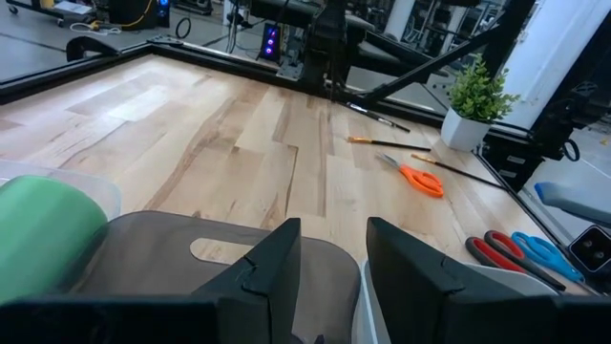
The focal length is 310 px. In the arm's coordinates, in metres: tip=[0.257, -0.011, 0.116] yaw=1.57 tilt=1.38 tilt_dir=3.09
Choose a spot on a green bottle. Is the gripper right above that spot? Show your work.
Green bottle: at (43, 229)
Spot straight below the gripper: below the image
Gap right in the image ≈ -0.152 m
Gap up in the image ≈ 0.055 m
Image right, in the arm's axes = (cos(yaw), sin(yaw)) = (cos(1.57), sin(1.57)) = (0.001, 1.000)
Image up, in the arm's axes = (-sin(yaw), cos(yaw)) = (-1.000, 0.001)
Move = gap right × image right + gap up × image up = -0.152 × (0.001, 1.000) + 0.055 × (-1.000, 0.001) = (-0.055, -0.152) m
Target = tip + move = (0.257, -0.011) + (-0.055, -0.152) = (0.202, -0.163) m
Distance to move = √((-0.055)² + (-0.152)²) = 0.162 m
Lined up (within 0.02 m)? 0.162 ≥ 0.02, so no
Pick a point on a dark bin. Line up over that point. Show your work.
Dark bin: at (191, 253)
Spot straight below the gripper: below the image
Gap right in the image ≈ -0.077 m
Gap up in the image ≈ 0.100 m
Image right, in the arm's axes = (cos(yaw), sin(yaw)) = (cos(1.57), sin(1.57)) = (0.001, 1.000)
Image up, in the arm's axes = (-sin(yaw), cos(yaw)) = (-1.000, 0.001)
Move = gap right × image right + gap up × image up = -0.077 × (0.001, 1.000) + 0.100 × (-1.000, 0.001) = (-0.100, -0.077) m
Target = tip + move = (0.257, -0.011) + (-0.100, -0.077) = (0.157, -0.088) m
Distance to move = √((-0.100)² + (-0.077)²) = 0.126 m
Lined up already (within 0.02 m)? 0.126 ≥ 0.02, so no
